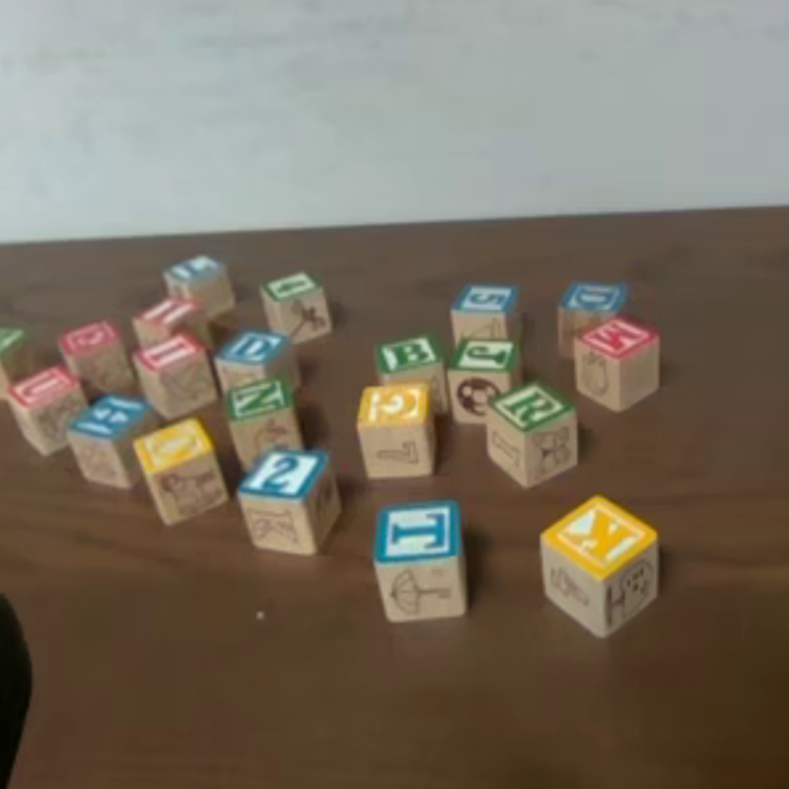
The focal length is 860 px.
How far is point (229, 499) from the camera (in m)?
0.386
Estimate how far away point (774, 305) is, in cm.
47.3
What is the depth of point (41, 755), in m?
0.284
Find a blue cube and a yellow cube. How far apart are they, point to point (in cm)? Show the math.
Blue cube: at (419, 557), depth ≈ 29.8 cm
Yellow cube: at (602, 565), depth ≈ 28.6 cm
Difference in the image plane ≈ 6.1 cm
Depth difference = 29.8 − 28.6 = 1.2 cm
Straight-line distance = √(difference in the image plane² + depth difference²) = √(6.1² + 1.2²) = 6.2 cm
